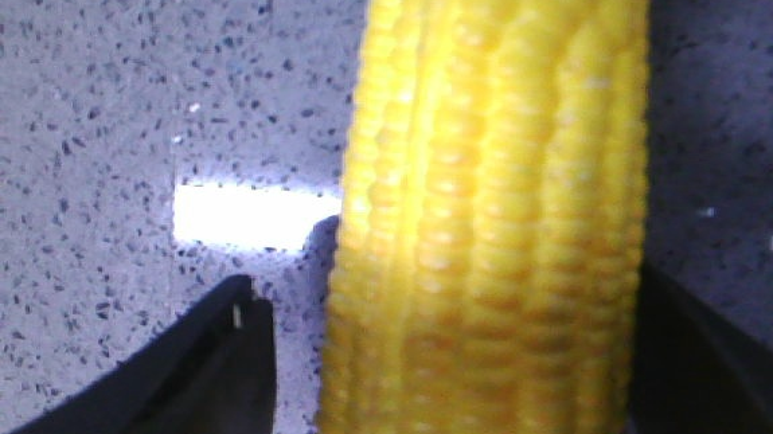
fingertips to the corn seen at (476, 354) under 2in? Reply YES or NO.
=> YES
